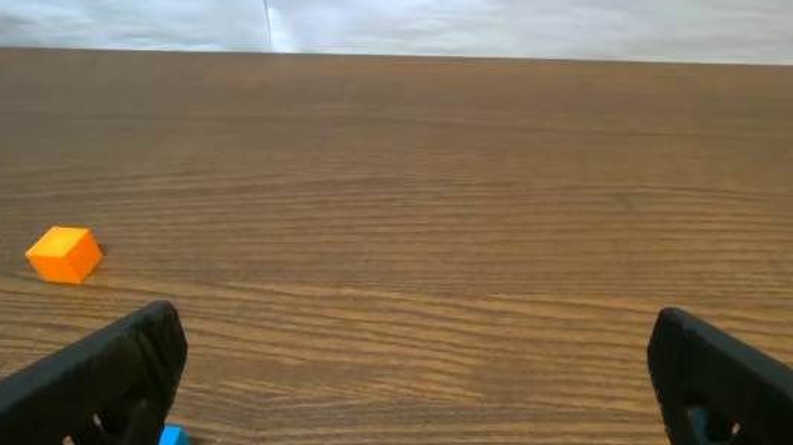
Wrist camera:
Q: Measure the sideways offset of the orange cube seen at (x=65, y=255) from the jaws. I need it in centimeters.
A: 22.6 cm to the left
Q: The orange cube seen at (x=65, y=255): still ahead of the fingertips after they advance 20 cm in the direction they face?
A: no
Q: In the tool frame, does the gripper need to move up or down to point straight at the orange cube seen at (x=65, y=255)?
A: down
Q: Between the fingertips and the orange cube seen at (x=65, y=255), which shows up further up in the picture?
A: the orange cube seen at (x=65, y=255)
